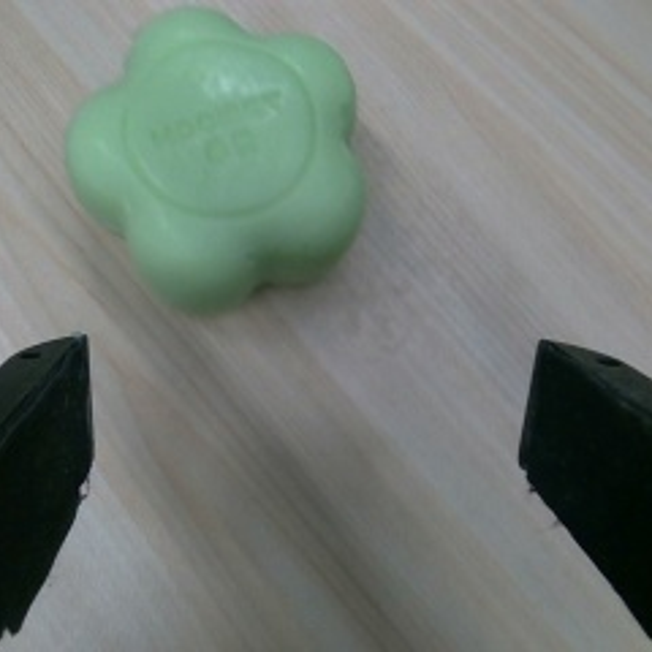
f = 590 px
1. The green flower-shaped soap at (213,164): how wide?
About 0.058 metres.
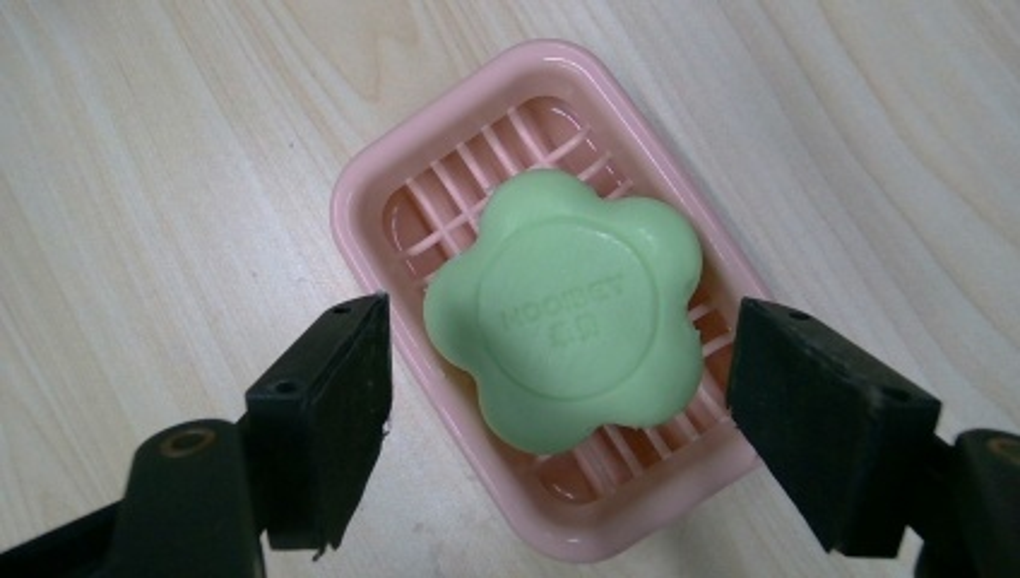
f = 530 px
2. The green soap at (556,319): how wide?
About 0.057 metres.
